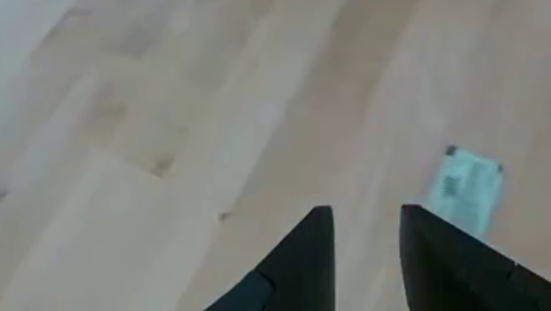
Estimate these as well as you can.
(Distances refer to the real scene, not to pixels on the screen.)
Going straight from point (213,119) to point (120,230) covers three inches.
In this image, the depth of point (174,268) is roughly ten inches.
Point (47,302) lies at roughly eleven inches from the camera.
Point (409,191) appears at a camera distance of ten inches.
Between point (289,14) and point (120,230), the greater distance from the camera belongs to point (289,14).
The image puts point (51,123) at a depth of twelve inches.
